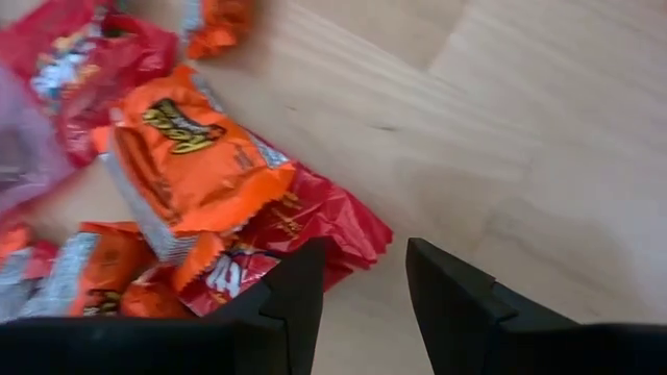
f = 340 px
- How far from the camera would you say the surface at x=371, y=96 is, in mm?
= 121
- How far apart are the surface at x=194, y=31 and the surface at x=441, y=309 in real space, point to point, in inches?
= 5.0
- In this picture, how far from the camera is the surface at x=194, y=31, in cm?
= 12.5
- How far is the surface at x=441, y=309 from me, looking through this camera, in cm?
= 7.8
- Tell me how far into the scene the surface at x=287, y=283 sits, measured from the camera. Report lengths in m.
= 0.071
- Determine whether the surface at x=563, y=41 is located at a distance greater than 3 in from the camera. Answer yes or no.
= yes
